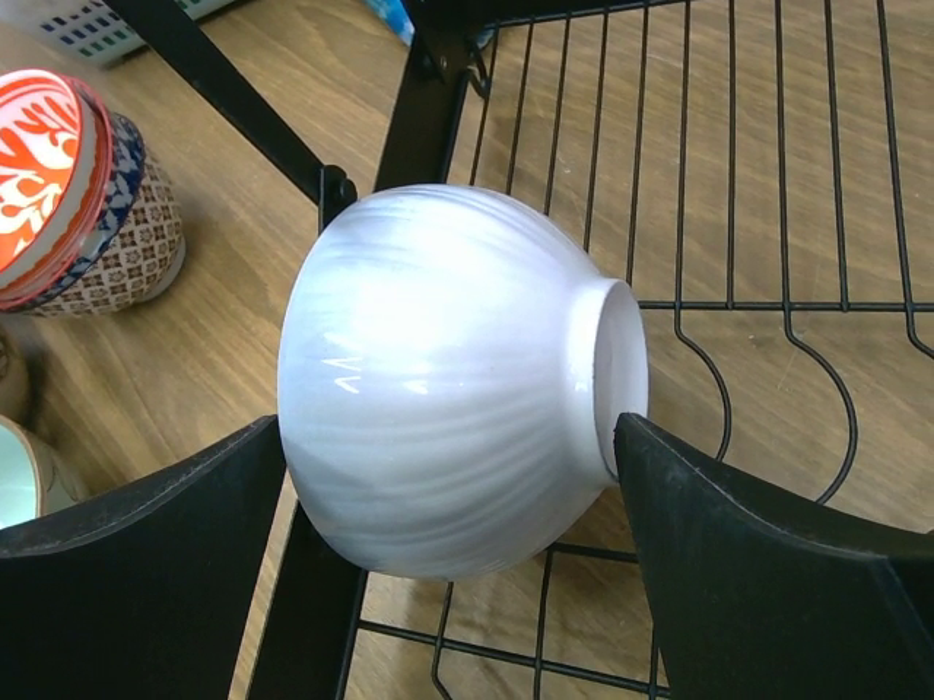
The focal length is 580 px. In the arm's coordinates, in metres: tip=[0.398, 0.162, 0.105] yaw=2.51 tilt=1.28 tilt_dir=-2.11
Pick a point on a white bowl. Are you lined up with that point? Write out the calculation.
White bowl: pixel (438, 381)
Going straight down, the gripper lands at: (447, 428)
Gap right in the picture: about 0.008 m
Gap up in the picture: about 0.002 m
Picture right, in the arm's axes = (cos(yaw), sin(yaw)) = (cos(2.51), sin(2.51)) = (-0.807, 0.590)
Picture up, in the arm's axes = (-sin(yaw), cos(yaw)) = (-0.590, -0.807)
Move = gap right * picture right + gap up * picture up = 0.008 * (-0.807, 0.590) + 0.002 * (-0.590, -0.807) = (-0.008, 0.003) m
New position = tip + move = (0.398, 0.162) + (-0.008, 0.003) = (0.390, 0.165) m
Length of the move = sqrt((-0.008)^2 + 0.003^2) = 0.009 m
Lined up (within 0.02 m)? 0.009 < 0.02, so yes
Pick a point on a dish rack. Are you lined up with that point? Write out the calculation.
Dish rack: pixel (423, 108)
Going straight down, the gripper lands at: (447, 428)
Gap right in the picture: about -0.019 m
Gap up in the picture: about 0.141 m
Picture right, in the arm's axes = (cos(yaw), sin(yaw)) = (cos(2.51), sin(2.51)) = (-0.807, 0.590)
Picture up, in the arm's axes = (-sin(yaw), cos(yaw)) = (-0.590, -0.807)
Move = gap right * picture right + gap up * picture up = -0.019 * (-0.807, 0.590) + 0.141 * (-0.590, -0.807) = (-0.068, -0.125) m
New position = tip + move = (0.398, 0.162) + (-0.068, -0.125) = (0.330, 0.037) m
Length of the move = sqrt((-0.068)^2 + (-0.125)^2) = 0.142 m
Lined up (within 0.02 m)? 0.142 >= 0.02, so no
